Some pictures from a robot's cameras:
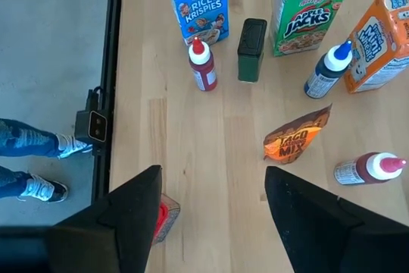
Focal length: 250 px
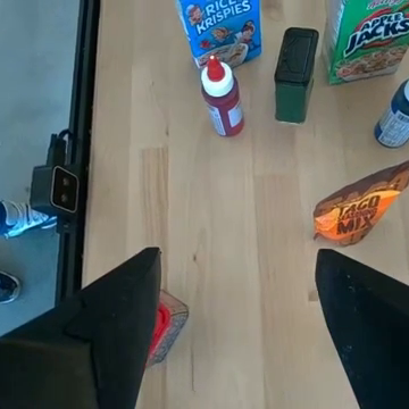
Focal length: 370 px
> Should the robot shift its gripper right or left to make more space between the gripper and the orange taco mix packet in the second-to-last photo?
Left
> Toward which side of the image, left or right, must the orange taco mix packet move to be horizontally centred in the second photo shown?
Left
